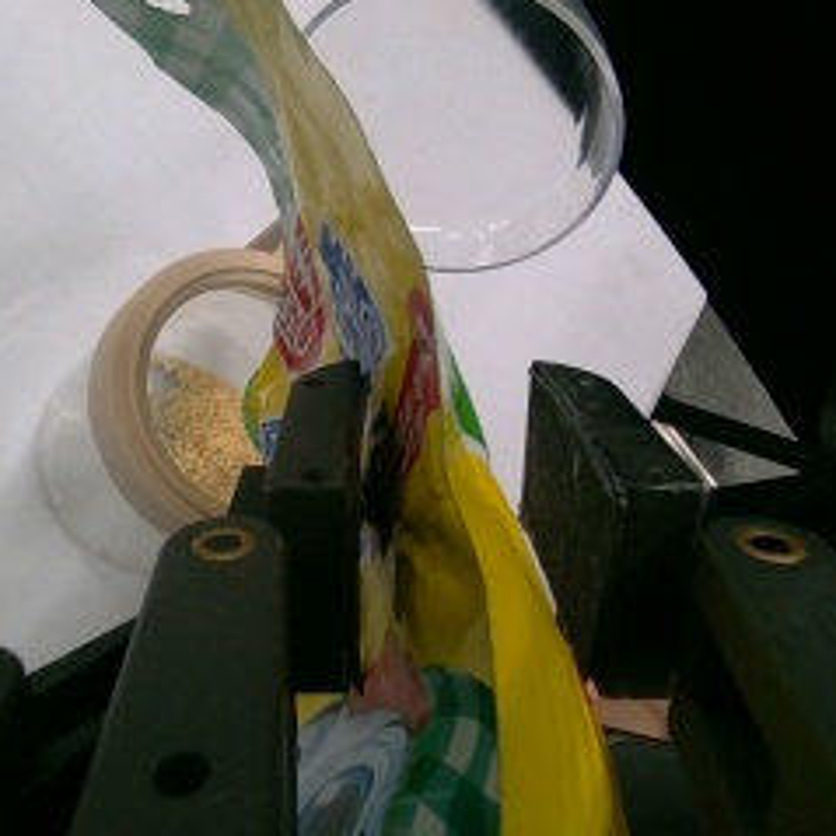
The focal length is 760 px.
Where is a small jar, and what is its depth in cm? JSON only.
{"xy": [187, 337], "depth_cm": 28.6}
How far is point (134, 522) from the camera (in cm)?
26.1
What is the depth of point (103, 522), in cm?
25.5
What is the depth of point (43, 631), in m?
0.238
